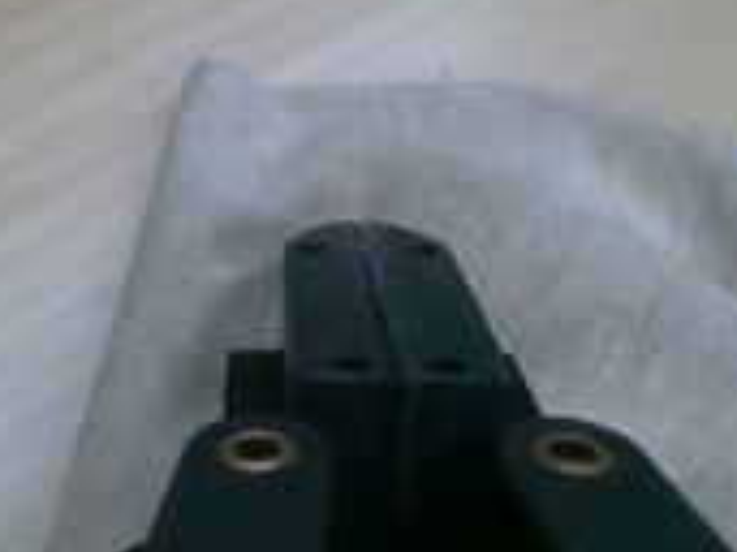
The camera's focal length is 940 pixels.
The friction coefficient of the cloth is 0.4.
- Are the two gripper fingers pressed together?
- Yes, the two gripper fingers meet along the middle.
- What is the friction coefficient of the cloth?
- The friction coefficient of the cloth is 0.4.
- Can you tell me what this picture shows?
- A dark robot gripper is held over a piece of greyish cloth lying on a pale, wood-like surface.
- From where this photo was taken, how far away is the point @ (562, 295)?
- 11.5 cm
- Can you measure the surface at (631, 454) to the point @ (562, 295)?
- 4.4 cm
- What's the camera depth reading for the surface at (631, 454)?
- 7.2 cm
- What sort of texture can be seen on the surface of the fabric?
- Fine woven or ribbed lines
